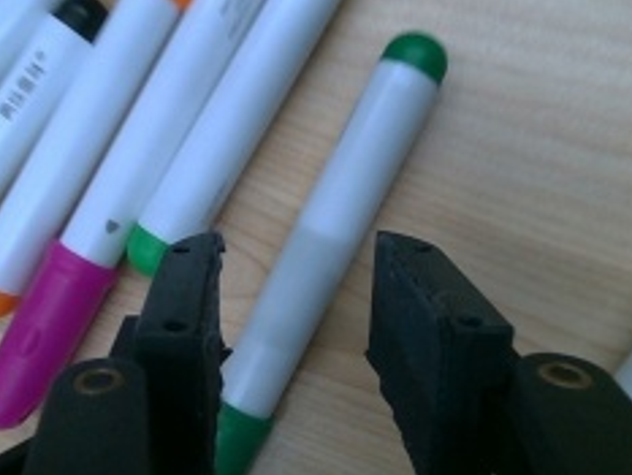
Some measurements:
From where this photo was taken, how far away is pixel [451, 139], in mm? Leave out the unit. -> 140
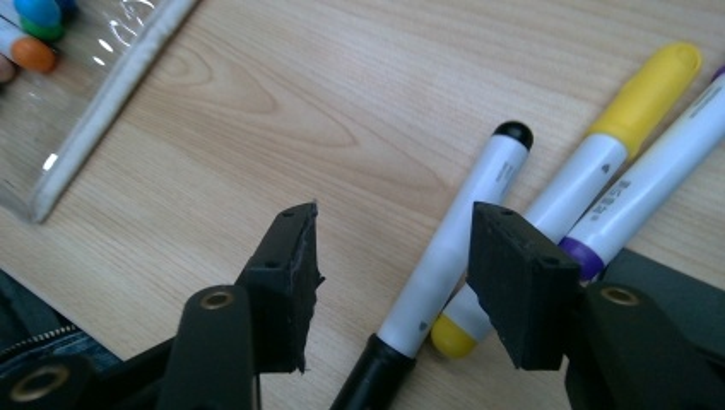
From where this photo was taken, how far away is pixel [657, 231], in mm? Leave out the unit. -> 130
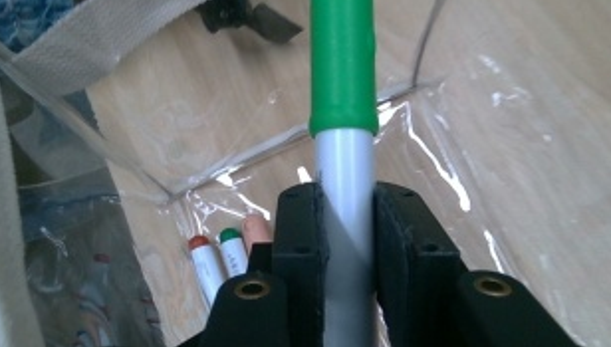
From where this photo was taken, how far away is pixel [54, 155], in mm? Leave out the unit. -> 354
